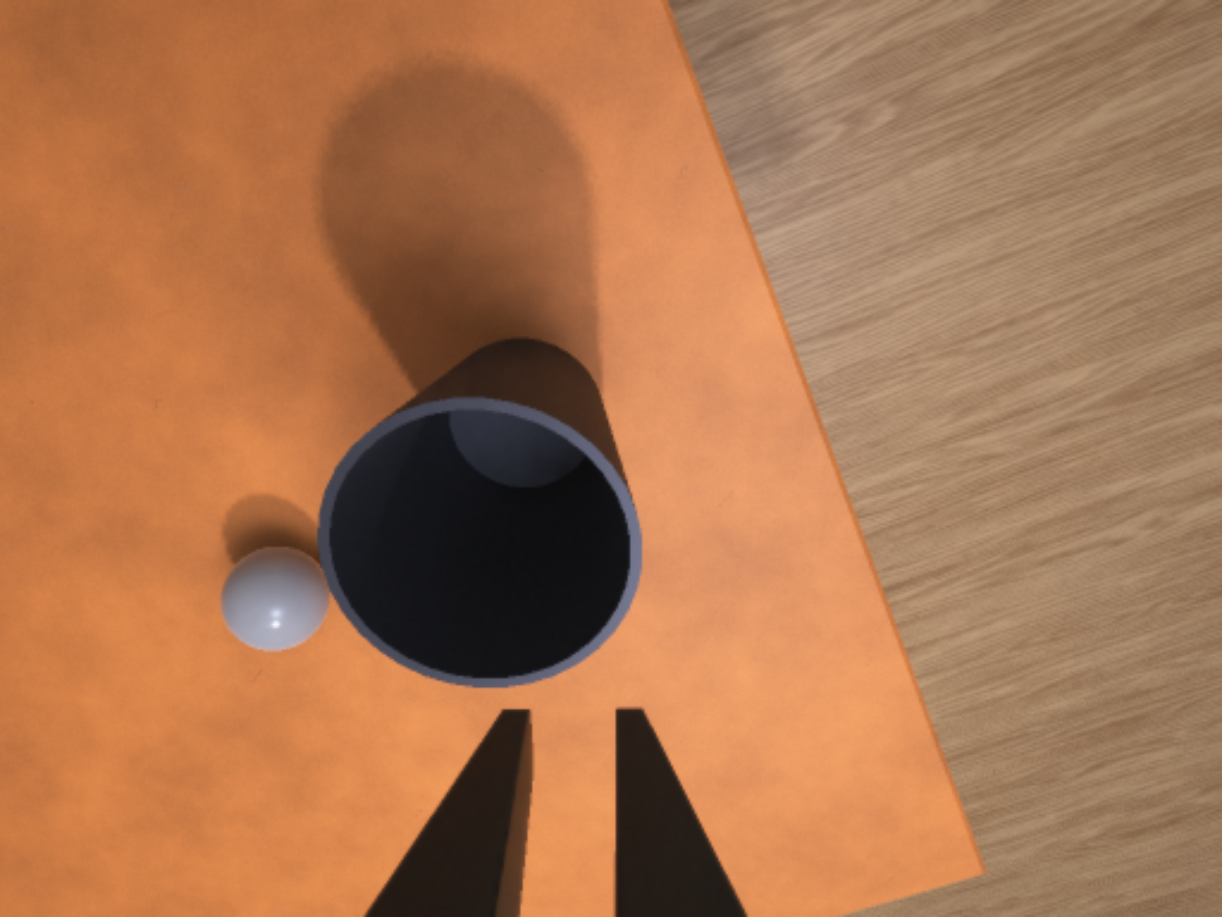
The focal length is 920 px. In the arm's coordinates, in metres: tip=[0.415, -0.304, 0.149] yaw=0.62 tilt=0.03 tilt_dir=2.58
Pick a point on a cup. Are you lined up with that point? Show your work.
Cup: pixel (485, 524)
Where the gripper would land: (608, 329)
Gap right in the picture ~ -0.042 m
Gap up in the picture ~ -0.059 m
Picture right, in the arm's axes = (cos(yaw), sin(yaw)) = (cos(0.62), sin(0.62)) = (0.814, 0.581)
Picture up, in the arm's axes = (-sin(yaw), cos(yaw)) = (-0.581, 0.814)
Move = gap right * picture right + gap up * picture up = -0.042 * (0.814, 0.581) + (-0.059) * (-0.581, 0.814) = (0.000, -0.072) m
Goal = tip + move = (0.415, -0.304) + (0.000, -0.072) = (0.415, -0.376) m
Length of the move = sqrt(0.000**2 + (-0.072)**2) = 0.072 m
Lined up (within 0.02 m)? 0.072 >= 0.02, so no
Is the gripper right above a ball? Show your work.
Ball: pixel (275, 598)
Where the gripper would land: (608, 329)
Gap right in the picture ~ -0.117 m
Gap up in the picture ~ -0.086 m
Picture right, in the arm's axes = (cos(yaw), sin(yaw)) = (cos(0.62), sin(0.62)) = (0.814, 0.581)
Picture up, in the arm's axes = (-sin(yaw), cos(yaw)) = (-0.581, 0.814)
Move = gap right * picture right + gap up * picture up = -0.117 * (0.814, 0.581) + (-0.086) * (-0.581, 0.814) = (-0.045, -0.138) m
Goal = tip + move = (0.415, -0.304) + (-0.045, -0.138) = (0.370, -0.442) m
Length of the move = sqrt((-0.045)**2 + (-0.138)**2) = 0.145 m
Lined up (within 0.02 m)? 0.145 >= 0.02, so no
